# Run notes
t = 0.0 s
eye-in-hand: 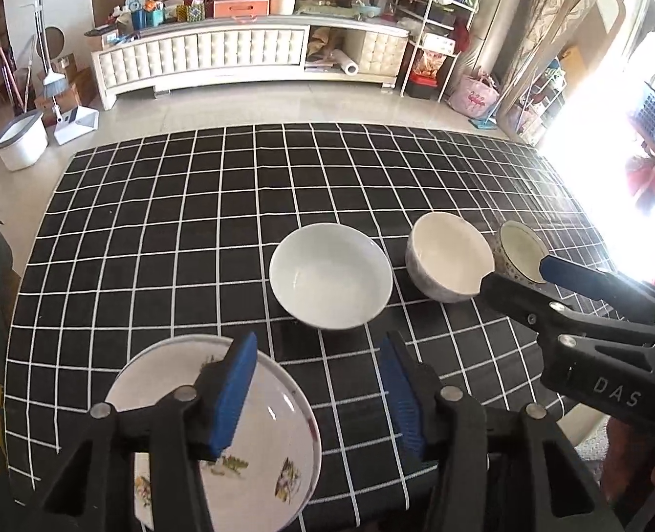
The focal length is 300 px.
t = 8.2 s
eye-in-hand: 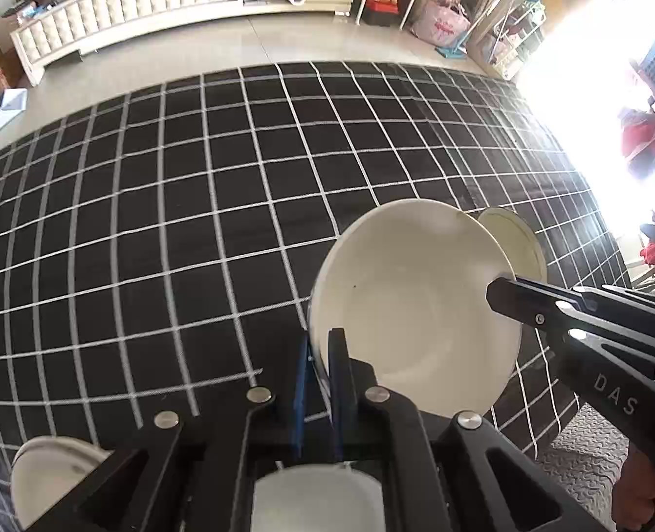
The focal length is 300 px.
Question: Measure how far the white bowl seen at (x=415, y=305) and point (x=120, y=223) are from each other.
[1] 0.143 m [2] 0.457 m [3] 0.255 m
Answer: 3

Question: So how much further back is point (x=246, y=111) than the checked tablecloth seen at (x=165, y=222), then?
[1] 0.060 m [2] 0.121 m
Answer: 1

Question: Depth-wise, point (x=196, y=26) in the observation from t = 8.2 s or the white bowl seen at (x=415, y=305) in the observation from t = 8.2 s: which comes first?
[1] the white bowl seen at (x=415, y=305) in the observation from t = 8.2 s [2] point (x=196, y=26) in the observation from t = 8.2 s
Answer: 1

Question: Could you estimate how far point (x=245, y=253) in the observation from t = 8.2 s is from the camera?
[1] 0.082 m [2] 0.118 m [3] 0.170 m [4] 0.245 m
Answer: 4

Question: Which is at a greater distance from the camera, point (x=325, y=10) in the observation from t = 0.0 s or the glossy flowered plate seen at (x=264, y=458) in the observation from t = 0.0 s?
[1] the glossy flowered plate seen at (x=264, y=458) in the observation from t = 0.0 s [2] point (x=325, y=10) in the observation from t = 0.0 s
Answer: 2

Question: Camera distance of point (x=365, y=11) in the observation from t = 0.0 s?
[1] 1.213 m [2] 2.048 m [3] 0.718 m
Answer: 1

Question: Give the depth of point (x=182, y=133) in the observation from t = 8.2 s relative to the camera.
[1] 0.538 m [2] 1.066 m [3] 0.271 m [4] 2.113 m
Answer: 3

